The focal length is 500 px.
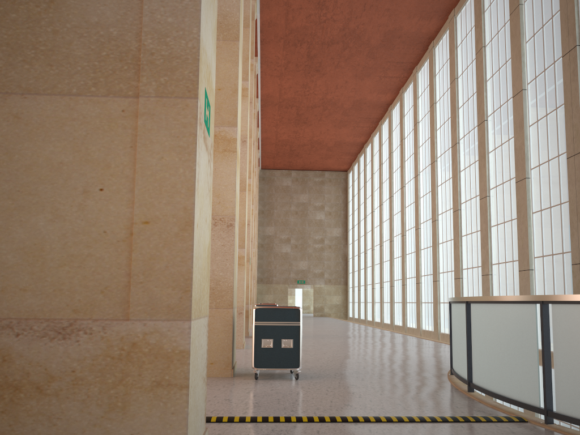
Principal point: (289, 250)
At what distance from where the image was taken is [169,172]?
4616 mm

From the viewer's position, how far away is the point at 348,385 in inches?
392

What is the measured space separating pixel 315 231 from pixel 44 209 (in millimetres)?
55052

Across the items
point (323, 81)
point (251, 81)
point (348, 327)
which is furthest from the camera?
point (323, 81)

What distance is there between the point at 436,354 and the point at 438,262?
13.1 meters

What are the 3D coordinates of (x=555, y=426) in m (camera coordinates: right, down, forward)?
(3.55, 2.35, 6.69)

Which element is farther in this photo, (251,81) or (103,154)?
(251,81)

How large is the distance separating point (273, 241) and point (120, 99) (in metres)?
54.2

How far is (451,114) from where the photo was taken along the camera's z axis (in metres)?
26.9

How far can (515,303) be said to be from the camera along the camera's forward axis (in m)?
7.56

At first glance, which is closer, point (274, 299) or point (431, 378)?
point (431, 378)

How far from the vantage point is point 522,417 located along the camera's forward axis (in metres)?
7.11

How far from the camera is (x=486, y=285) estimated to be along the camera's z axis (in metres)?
22.3

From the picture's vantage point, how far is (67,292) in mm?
4486

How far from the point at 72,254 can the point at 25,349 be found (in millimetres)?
909

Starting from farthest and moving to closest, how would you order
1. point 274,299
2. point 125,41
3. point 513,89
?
1. point 274,299
2. point 513,89
3. point 125,41

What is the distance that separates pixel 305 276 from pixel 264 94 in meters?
25.7

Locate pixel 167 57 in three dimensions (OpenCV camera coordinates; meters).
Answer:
(-1.15, -1.82, 4.73)

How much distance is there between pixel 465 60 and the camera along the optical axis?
25.5 metres

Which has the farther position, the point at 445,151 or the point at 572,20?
the point at 445,151

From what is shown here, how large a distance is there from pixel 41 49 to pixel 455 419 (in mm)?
6684

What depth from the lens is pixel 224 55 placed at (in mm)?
11628

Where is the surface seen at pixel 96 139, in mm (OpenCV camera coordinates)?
(-1791, -1025, 4640)
